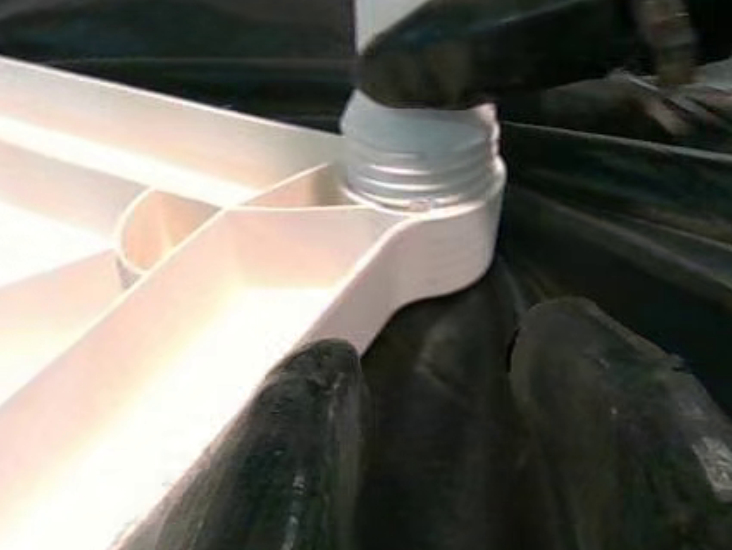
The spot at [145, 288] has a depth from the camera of 17.6 cm.
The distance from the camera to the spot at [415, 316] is 20.1 cm.
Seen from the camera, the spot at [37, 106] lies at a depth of 27.2 cm.
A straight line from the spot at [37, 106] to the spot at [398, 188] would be 16.5 cm long.
